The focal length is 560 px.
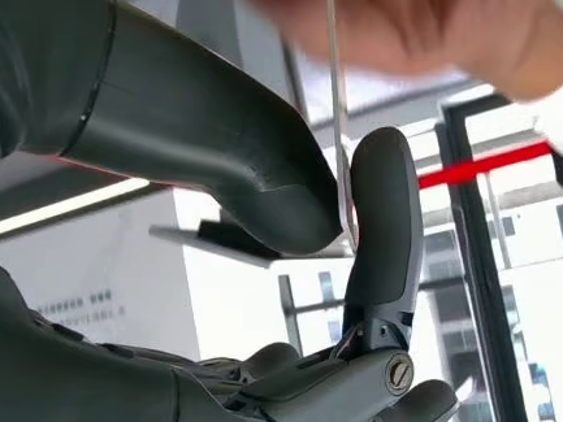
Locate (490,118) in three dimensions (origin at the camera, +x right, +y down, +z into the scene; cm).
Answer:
(141.1, -62.3, 366.1)

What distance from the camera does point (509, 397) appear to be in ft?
10.88

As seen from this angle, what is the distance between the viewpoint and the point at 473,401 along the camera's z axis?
3.52 m

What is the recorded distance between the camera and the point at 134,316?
3.28 meters

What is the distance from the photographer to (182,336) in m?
3.18

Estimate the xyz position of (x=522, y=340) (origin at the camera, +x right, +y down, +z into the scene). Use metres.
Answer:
(1.531, 0.826, 3.342)

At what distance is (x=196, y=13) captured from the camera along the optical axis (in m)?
1.40

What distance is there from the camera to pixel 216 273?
341.1 centimetres

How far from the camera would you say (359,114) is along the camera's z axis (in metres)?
3.65

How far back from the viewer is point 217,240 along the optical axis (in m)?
1.17
